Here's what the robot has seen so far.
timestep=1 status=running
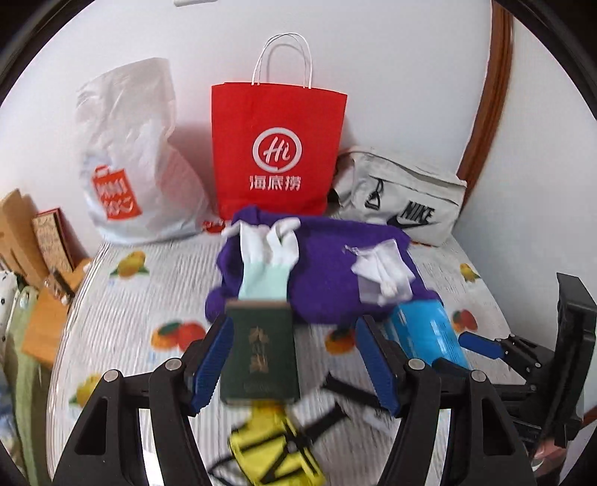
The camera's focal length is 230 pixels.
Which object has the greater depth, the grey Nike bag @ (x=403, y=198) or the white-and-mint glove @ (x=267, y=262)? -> grey Nike bag
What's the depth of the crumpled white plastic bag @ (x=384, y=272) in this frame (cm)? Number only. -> 36.4
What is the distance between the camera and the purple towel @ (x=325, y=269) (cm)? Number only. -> 39.3
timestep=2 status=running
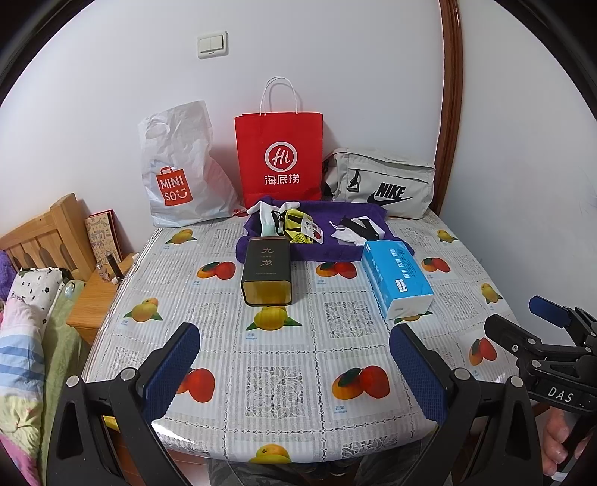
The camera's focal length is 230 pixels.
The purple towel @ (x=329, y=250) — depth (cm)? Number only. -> 46.3
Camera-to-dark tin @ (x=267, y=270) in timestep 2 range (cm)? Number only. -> 36.5
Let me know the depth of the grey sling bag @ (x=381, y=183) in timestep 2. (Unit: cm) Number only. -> 58.7
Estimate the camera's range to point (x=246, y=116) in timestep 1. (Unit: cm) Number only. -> 31.2
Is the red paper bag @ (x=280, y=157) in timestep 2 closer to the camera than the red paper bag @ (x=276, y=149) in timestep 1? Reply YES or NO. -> NO
